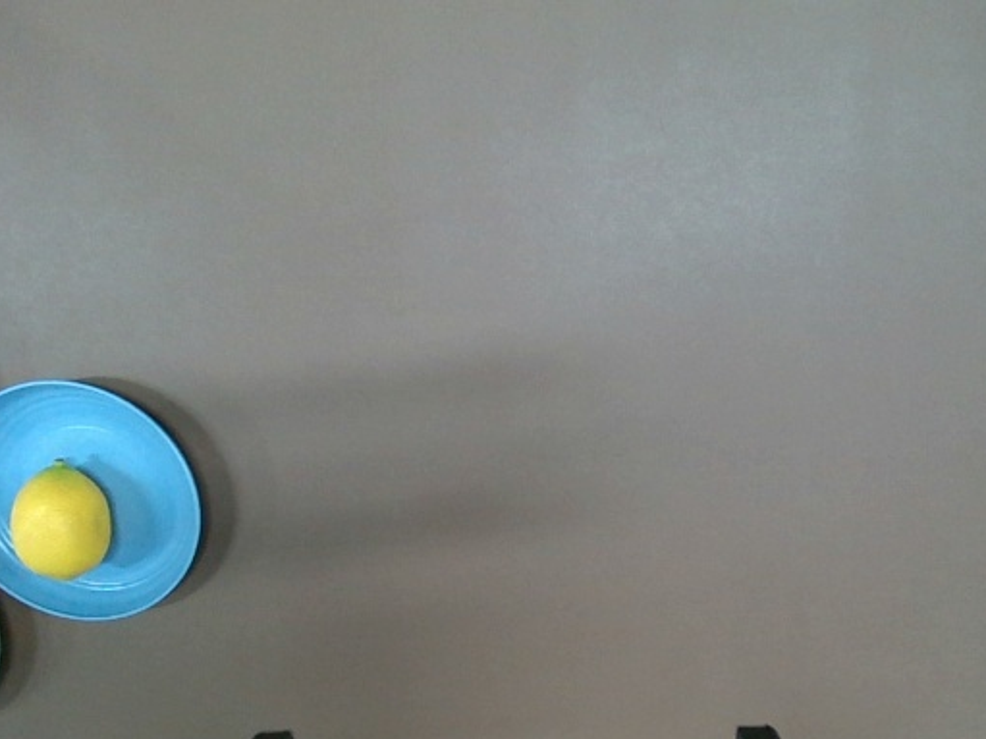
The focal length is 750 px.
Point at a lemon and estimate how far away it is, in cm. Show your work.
Position in the image: (60, 523)
Opposite edges: (22, 486), (99, 563)
Size in pixels = sqrt((99 - 22)^2 + (563 - 486)^2) = 109 px
Physical size: about 7.7 cm
Distance from the camera = focal length * physical size / size in pixels = 750 * 7.7 / 109 = 53.0 cm
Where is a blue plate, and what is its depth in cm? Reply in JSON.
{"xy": [141, 485], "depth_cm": 59.2}
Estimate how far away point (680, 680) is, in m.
0.647
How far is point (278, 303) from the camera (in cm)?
56.8
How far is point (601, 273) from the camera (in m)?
0.561
